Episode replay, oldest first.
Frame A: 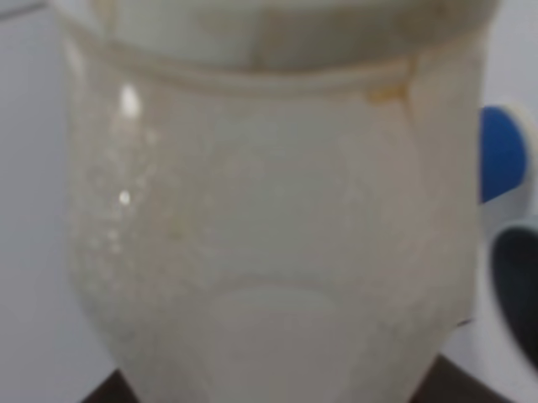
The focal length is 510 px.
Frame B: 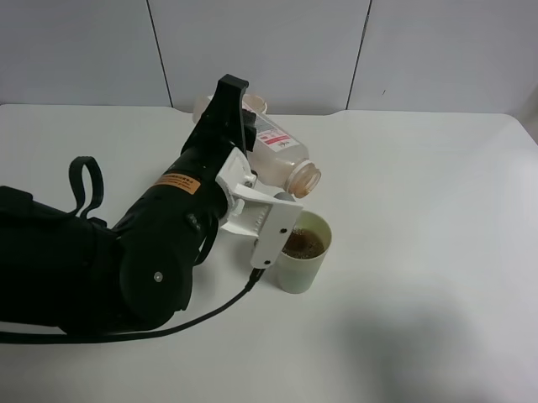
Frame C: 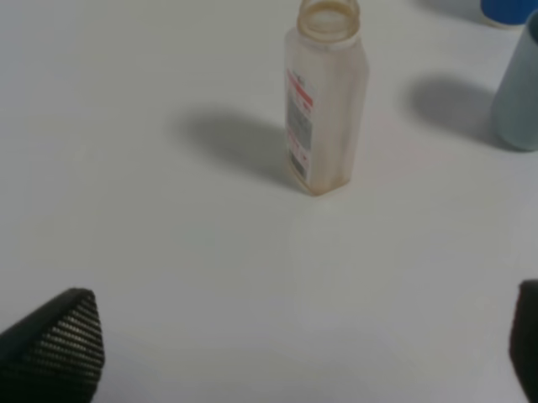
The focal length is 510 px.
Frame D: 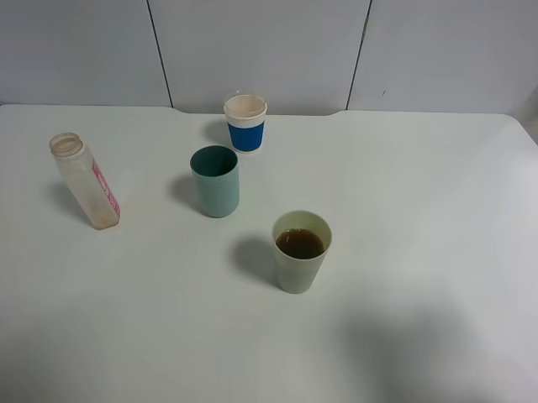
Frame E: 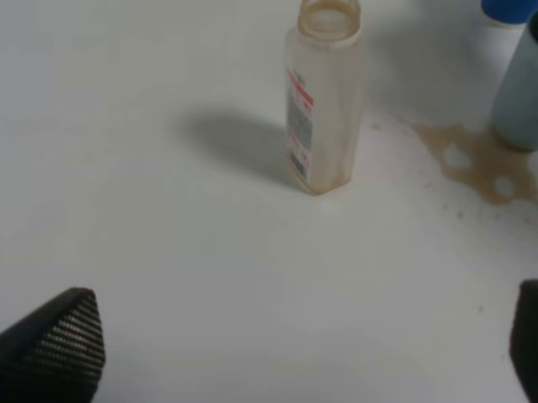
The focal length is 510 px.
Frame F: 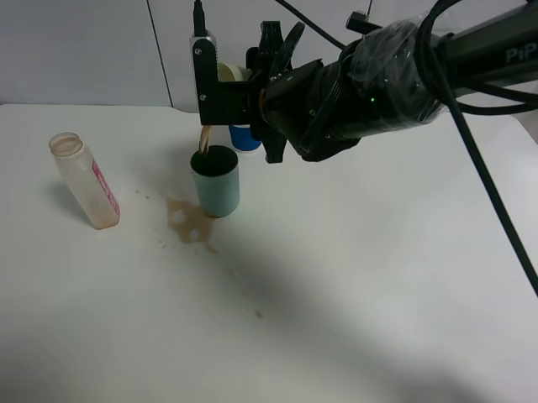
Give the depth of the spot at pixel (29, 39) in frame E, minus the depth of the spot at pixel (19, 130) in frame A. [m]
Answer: 0.173
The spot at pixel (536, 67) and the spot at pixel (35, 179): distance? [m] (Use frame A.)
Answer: 0.318
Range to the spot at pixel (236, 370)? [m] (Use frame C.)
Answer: 0.306
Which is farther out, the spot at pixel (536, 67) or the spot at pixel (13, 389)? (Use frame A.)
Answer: spot at pixel (13, 389)
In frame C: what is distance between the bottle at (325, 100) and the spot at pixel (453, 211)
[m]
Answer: 0.138
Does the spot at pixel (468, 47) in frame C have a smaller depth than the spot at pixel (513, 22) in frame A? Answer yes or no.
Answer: no
